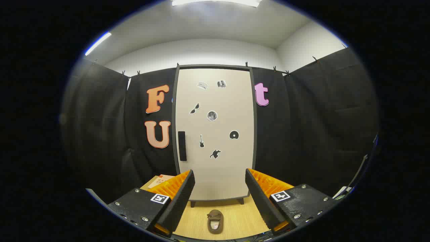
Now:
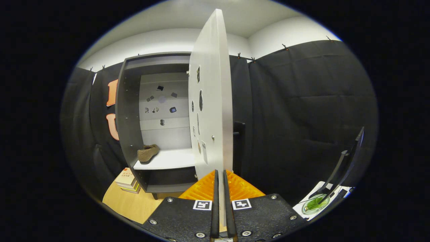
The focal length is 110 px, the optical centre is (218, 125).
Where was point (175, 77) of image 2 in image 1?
hidden
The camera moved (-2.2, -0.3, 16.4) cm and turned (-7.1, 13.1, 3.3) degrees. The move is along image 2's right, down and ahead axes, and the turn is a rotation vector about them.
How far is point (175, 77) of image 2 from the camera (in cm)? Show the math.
Match in image 1: hidden, so can't triangulate
Depth by eye: about 69.1 cm
